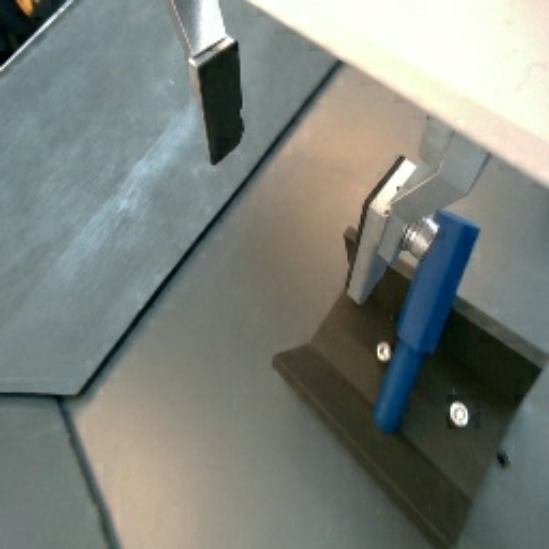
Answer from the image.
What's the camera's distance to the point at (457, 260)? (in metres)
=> Roughly 0.164 metres from the viewpoint.
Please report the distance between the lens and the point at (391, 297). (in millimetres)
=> I'd estimate 226 millimetres.
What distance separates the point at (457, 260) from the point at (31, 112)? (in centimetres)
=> Somewhere around 35.7 centimetres.
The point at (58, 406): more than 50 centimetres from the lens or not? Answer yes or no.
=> no
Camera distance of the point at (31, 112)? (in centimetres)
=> Approximately 30.4 centimetres.
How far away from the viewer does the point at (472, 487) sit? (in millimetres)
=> Roughly 182 millimetres.
